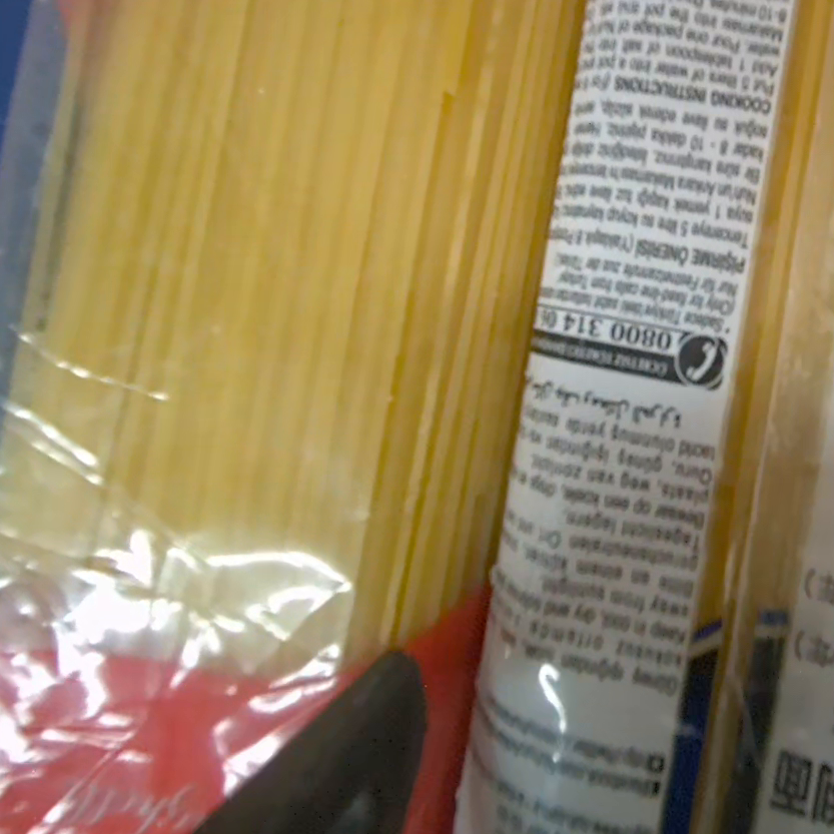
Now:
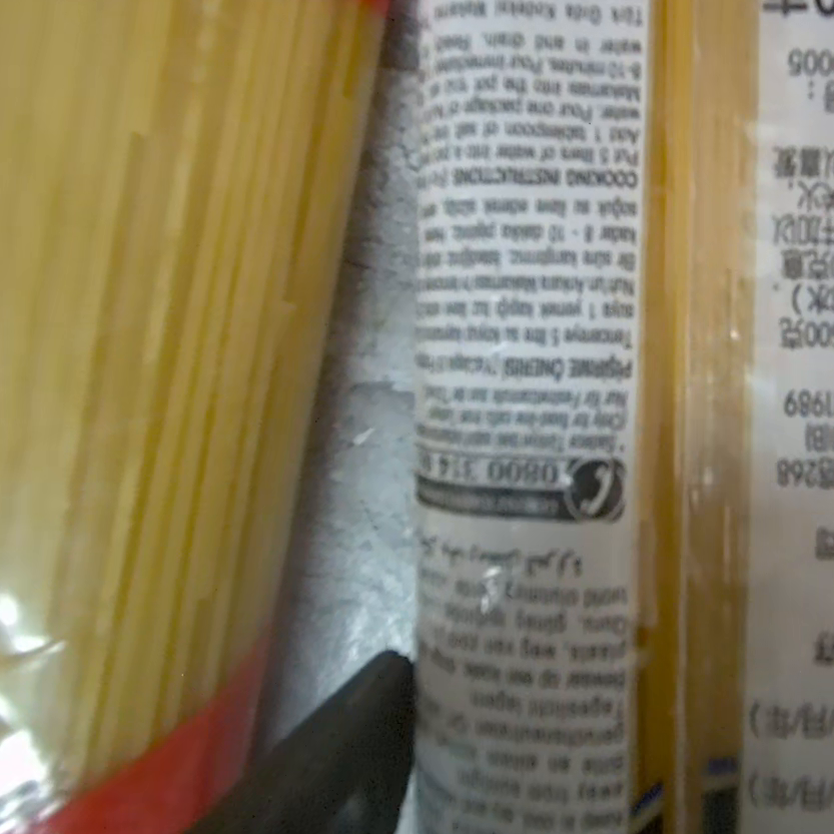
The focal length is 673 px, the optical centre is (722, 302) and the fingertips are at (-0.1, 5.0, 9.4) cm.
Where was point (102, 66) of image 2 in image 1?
[422, 38]
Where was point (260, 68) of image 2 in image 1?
[536, 39]
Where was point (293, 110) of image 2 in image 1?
[558, 75]
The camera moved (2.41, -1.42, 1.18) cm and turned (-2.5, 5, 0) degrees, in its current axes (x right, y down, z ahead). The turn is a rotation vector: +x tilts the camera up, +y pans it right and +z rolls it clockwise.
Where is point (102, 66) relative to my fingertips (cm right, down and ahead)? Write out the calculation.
Match in image 1: (422, 38)
Lens distortion: small
Corrected for the turn = (422, 38) rotated by (2.5, -5, 0) degrees = (342, -9)
Parallax in x = 342 - 102 = 240 px
Pixels from centre = 342 - 722 = -380 px
Depth = (focal length * move right - pixels from centre * move ahead) / parallax = (673 * 2.41 - (-380) * 1.18) / 240 = (1621.93 - (-448.4)) / 240 = 2070.33 / 240 = 8.6 cm
Right of the camera = (x - centre x) * depth / focal length = (102 - 722) * 8.6 / 673 = -7.9 cm
Down from the camera = (y - centre y) * depth / focal length = (66 - 302) * 8.6 / 673 = -3.0 cm
Offset = (right, down, depth) - fingertips = (-7.9, -3.0, 8.6) - (-0.1, 5.0, 9.4) = (-7.8, -8.0, -0.8) cm
If I closed now, would that point be between the fingertips? no
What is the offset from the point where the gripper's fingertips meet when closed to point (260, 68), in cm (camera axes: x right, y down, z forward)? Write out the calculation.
Match in image 1: (536, 39)
Lens distortion: small
Corrected for the turn = (536, 39) rotated by (2.5, -5, 0) degrees = (467, -4)
Parallax in x = 467 - 260 = 207 px
Pixels from centre = 467 - 722 = -255 px
Depth = (focal length * move right - pixels from centre * move ahead) / parallax = (673 * 2.41 - (-255) * 1.18) / 207 = (1621.93 - (-300.9)) / 207 = 1922.83 / 207 = 9.3 cm
Right of the camera ≈ -6.4 cm
Down from the camera ≈ -3.0 cm
Offset = (right, down, depth) - fingertips = (-6.4, -3.0, 9.3) - (-0.1, 5.0, 9.4) = (-6.3, -8.0, -0.1) cm
If I closed now, would that point be between the fingertips? no
